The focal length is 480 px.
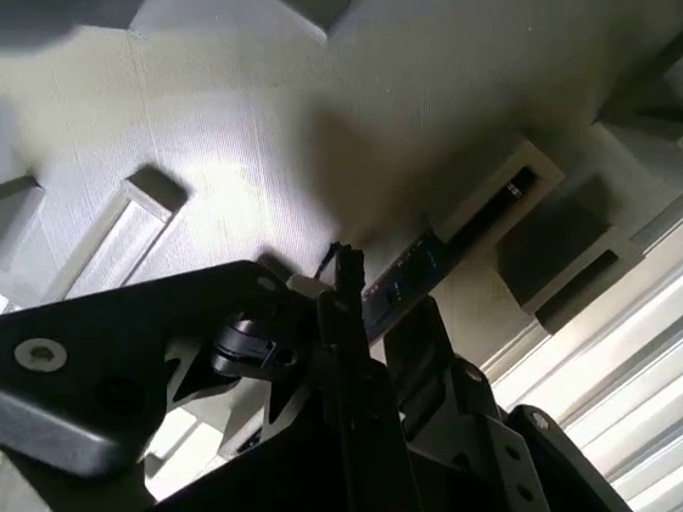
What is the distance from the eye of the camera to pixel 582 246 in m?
0.138

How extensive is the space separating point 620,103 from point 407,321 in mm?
90

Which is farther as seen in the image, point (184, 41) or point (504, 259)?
point (504, 259)

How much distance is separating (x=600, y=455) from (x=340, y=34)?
0.227 meters

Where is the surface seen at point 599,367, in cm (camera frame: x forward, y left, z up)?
(20.3, -11.0, -4.8)

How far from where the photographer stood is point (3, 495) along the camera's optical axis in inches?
2.33

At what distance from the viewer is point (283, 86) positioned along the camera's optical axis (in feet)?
0.457

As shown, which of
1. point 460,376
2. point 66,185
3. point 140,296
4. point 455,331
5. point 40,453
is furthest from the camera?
point 455,331

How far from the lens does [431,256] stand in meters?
0.135

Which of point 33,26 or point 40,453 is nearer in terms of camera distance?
point 40,453

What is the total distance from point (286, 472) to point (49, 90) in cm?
13.4

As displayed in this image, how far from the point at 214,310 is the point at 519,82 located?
108mm

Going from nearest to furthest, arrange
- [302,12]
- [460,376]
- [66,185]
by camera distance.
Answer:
[460,376] → [302,12] → [66,185]

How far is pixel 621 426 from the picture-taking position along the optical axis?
221 millimetres

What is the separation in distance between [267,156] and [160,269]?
58mm

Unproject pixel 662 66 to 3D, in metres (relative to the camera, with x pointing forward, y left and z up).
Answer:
(0.130, -0.090, 0.053)

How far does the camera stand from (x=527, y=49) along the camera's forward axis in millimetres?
132

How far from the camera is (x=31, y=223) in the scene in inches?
6.44

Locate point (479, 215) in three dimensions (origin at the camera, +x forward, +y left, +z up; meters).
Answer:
(0.141, -0.041, 0.012)

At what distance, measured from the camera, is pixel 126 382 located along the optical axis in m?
0.067

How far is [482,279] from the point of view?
169mm

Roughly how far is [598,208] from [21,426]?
0.162m
